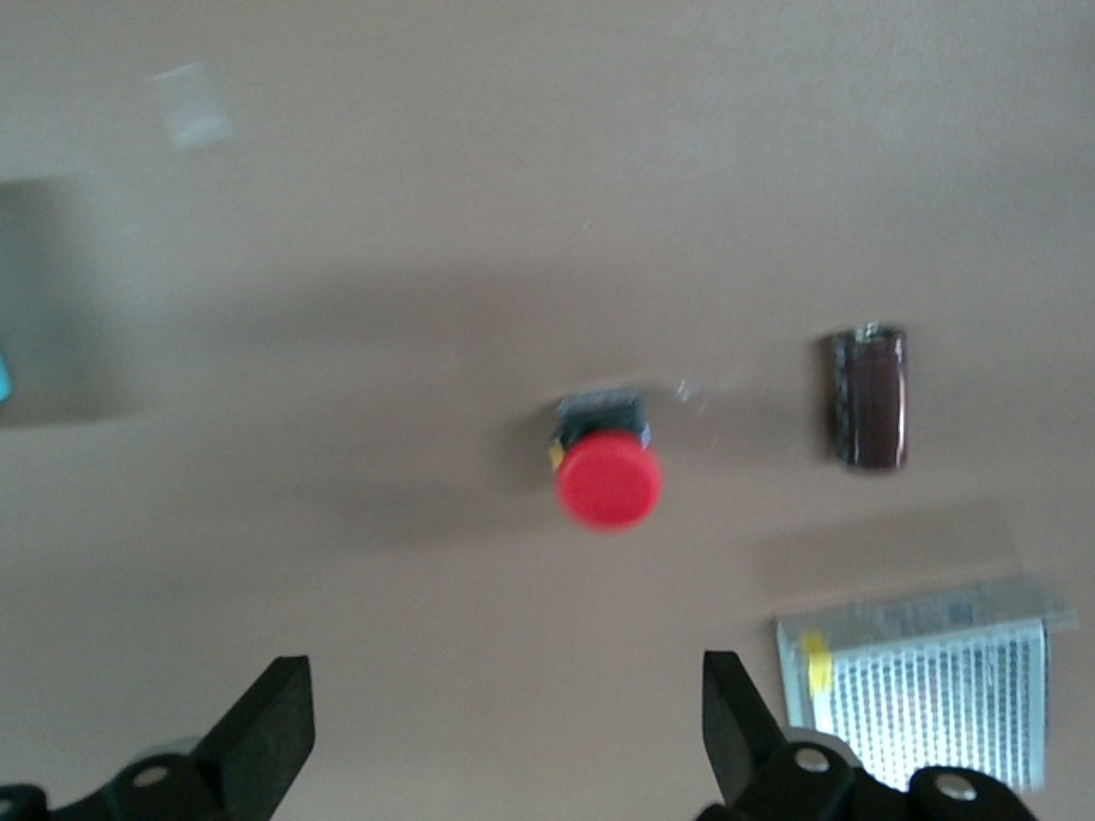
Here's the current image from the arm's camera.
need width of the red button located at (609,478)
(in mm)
About 38 millimetres
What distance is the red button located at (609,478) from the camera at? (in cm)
About 24.2 centimetres
